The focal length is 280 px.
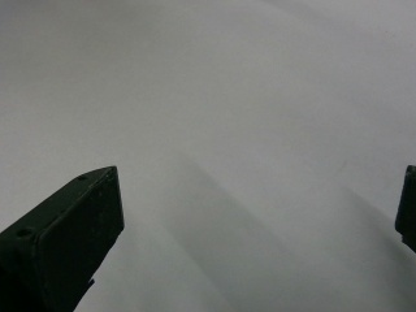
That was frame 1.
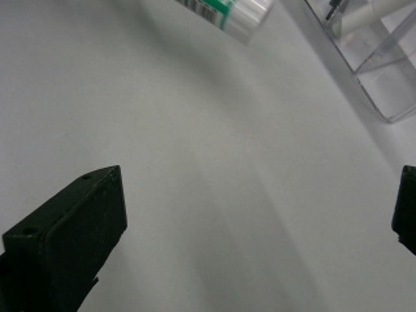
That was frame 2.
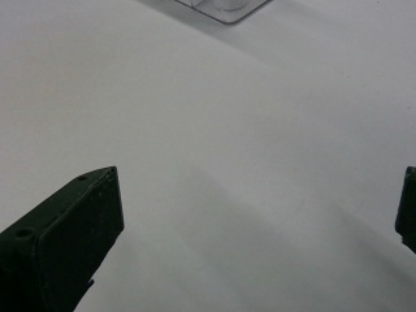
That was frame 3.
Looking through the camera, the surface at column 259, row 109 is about 6.2 inches away.
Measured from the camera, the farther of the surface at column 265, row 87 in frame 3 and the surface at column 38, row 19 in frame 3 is the surface at column 38, row 19 in frame 3.
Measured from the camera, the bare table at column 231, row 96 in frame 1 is 5.8 inches away.
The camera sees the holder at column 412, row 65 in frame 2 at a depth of 8.0 inches.
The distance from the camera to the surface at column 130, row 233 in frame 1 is 4.8 inches.
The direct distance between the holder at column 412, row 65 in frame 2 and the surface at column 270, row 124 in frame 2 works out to 5.3 inches.
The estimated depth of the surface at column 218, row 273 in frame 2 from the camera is 5.3 inches.
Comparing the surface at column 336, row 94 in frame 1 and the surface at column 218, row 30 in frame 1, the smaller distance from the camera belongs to the surface at column 336, row 94 in frame 1.
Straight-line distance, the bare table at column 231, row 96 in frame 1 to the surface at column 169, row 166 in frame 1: 1.9 inches.
